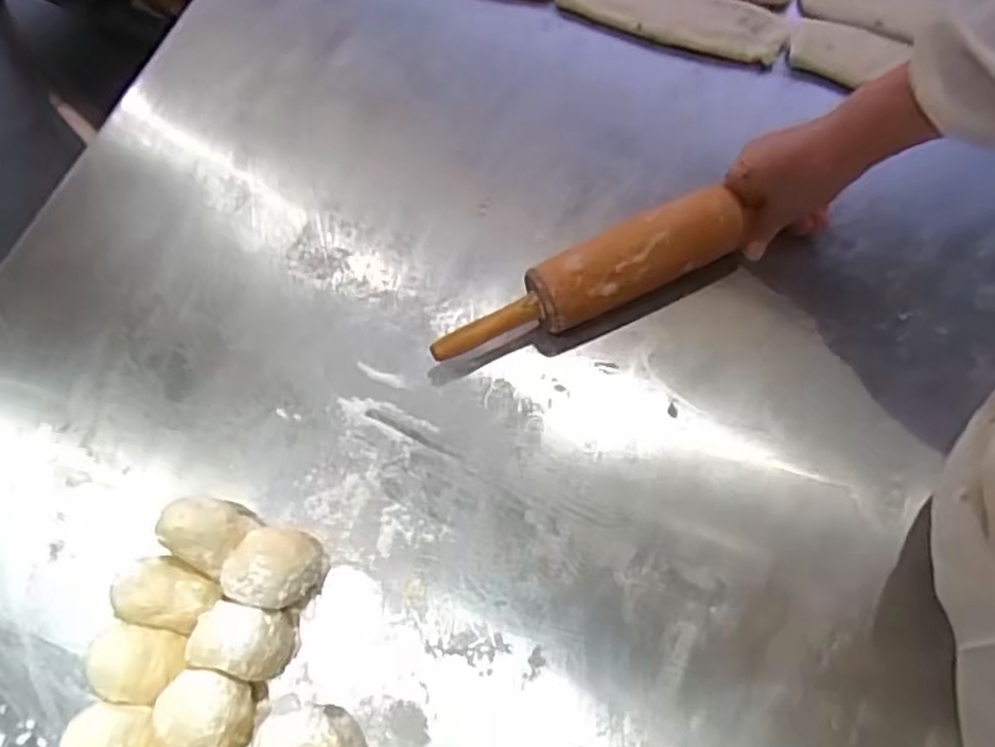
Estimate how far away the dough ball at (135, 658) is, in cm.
49.5
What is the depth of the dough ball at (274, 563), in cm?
50.7
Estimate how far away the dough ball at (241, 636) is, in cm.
49.3
